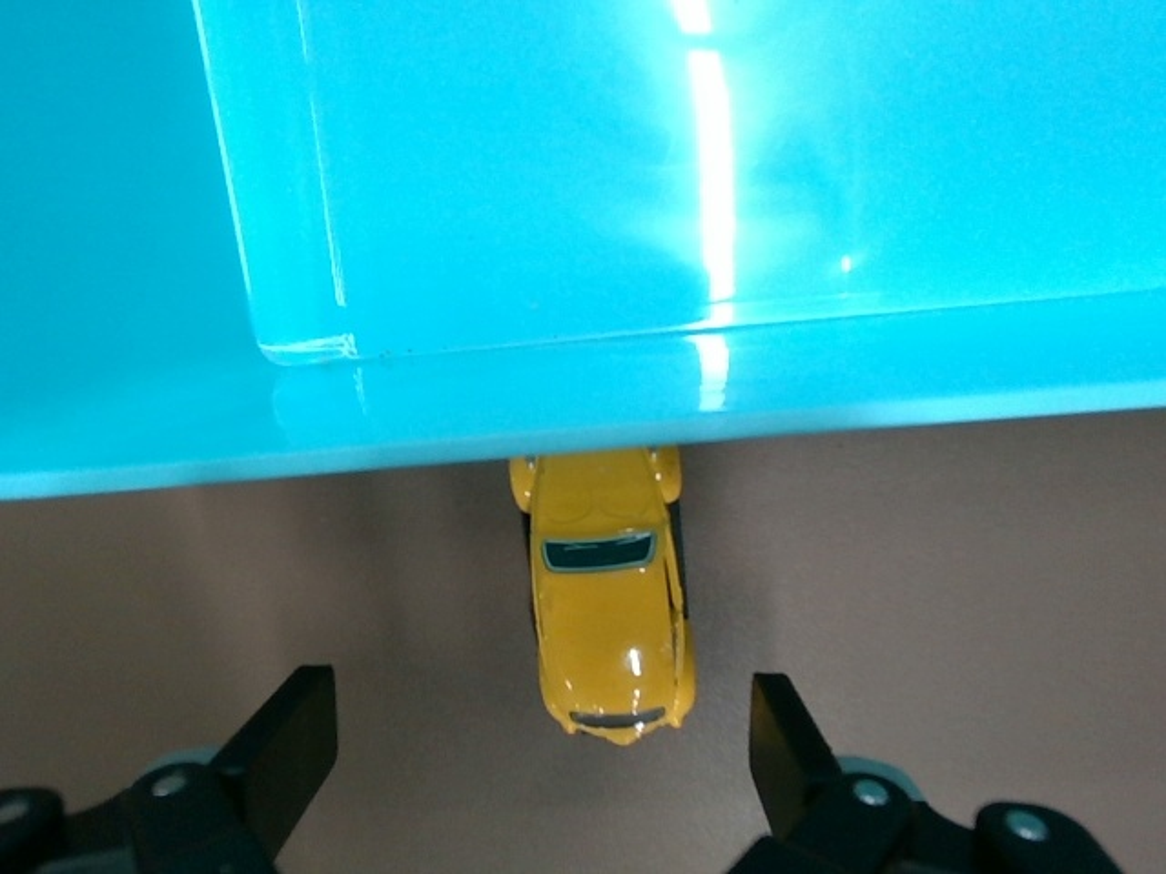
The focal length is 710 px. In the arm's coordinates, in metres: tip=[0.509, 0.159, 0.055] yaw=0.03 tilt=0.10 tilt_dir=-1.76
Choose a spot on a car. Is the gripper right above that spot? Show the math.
Car: pixel (607, 619)
Spot straight below the gripper: (553, 648)
Offset right in the picture ~ 0.014 m
Offset up in the picture ~ 0.009 m
Picture right, in the arm's axes = (cos(yaw), sin(yaw)) = (cos(0.03), sin(0.03)) = (1.000, 0.030)
Picture up, in the arm's axes = (-sin(yaw), cos(yaw)) = (-0.030, 1.000)
Move = offset right * picture right + offset up * picture up = 0.014 * (1.000, 0.030) + 0.009 * (-0.030, 1.000) = (0.014, 0.009) m
Goal = tip + move = (0.509, 0.159) + (0.014, 0.009) = (0.523, 0.168) m
Length of the move = sqrt(0.014**2 + 0.009**2) = 0.017 m
Lined up (within 0.02 m)? 0.017 < 0.02, so yes
